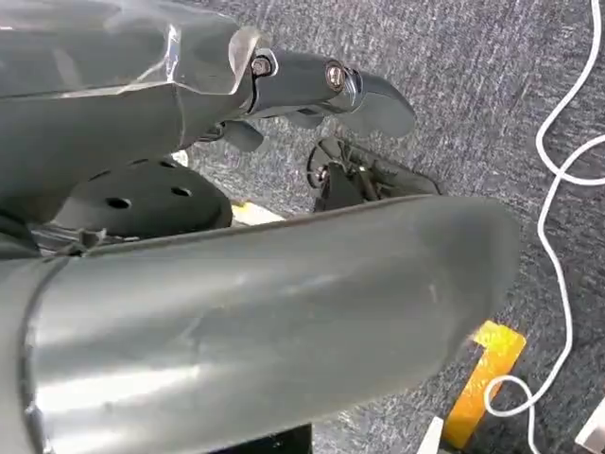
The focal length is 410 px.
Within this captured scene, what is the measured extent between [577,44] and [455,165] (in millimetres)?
218

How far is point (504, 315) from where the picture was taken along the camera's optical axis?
638mm

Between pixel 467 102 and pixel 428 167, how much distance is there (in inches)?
4.42

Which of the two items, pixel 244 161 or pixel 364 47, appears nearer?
pixel 364 47

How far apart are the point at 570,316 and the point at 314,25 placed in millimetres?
623

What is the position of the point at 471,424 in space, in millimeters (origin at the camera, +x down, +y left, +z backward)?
(348, -298, -699)

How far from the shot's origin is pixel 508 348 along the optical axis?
25.34 inches

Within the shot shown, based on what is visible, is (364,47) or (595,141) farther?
(364,47)

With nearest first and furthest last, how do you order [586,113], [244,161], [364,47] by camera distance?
[586,113]
[364,47]
[244,161]

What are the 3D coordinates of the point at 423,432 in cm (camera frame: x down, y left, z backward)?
(39.1, -22.9, -75.6)

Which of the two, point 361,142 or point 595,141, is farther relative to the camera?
point 361,142

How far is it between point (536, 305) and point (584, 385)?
0.463ft

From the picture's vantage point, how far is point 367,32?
2.142ft

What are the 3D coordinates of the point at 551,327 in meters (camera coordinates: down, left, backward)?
(0.155, -0.383, -0.606)

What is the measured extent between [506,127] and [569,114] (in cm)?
8.0

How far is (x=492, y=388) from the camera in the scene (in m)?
0.667

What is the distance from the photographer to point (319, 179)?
72.5cm

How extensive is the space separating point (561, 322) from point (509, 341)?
0.083m

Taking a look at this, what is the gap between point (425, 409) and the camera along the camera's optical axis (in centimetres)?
74.2

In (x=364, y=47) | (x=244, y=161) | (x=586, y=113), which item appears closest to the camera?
(x=586, y=113)

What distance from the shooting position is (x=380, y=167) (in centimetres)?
67.0

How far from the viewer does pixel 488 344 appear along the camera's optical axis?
658 millimetres

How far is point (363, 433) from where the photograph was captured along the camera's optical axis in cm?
82.9
